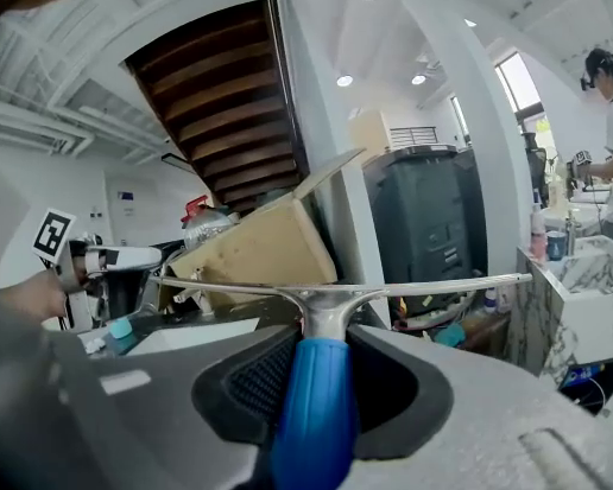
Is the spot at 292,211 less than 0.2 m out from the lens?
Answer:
no
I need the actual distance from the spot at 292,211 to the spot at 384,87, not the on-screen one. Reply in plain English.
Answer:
The distance is about 6.667 m.
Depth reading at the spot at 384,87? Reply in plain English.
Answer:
Roughly 4.227 m.
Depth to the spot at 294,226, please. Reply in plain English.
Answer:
Looks like 0.523 m.
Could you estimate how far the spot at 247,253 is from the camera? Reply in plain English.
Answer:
The depth is 0.552 m.
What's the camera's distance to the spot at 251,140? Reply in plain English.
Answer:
Depth: 1.721 m.
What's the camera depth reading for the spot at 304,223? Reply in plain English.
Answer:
Looks like 0.532 m.
